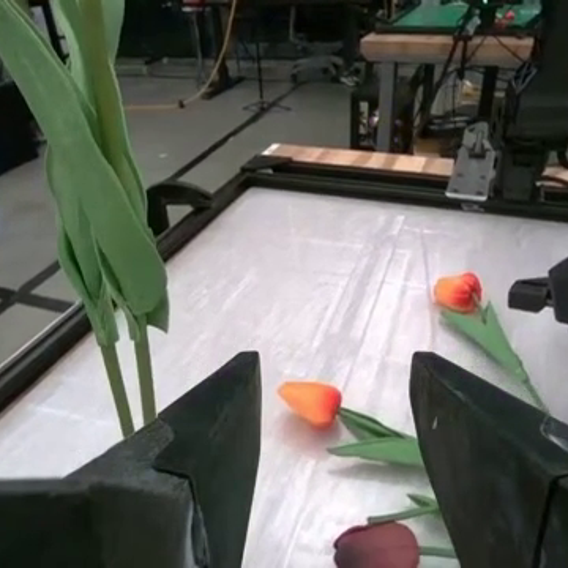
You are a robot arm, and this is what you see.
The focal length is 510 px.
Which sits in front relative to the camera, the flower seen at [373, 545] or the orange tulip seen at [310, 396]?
The flower
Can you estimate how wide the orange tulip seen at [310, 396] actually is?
37 mm
